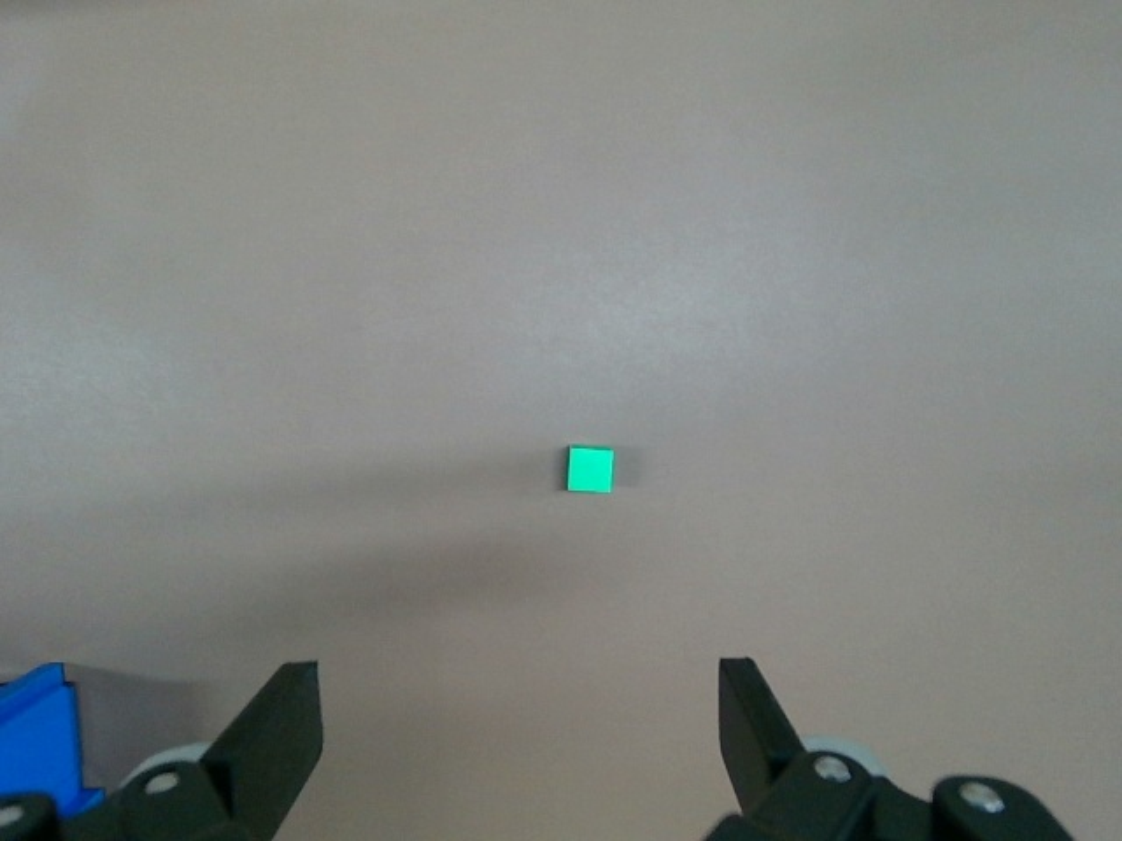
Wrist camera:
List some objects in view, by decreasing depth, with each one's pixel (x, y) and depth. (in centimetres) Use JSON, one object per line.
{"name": "green cube", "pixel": [591, 468], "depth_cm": 56.1}
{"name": "blue plastic object", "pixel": [39, 713], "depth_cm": 55.8}

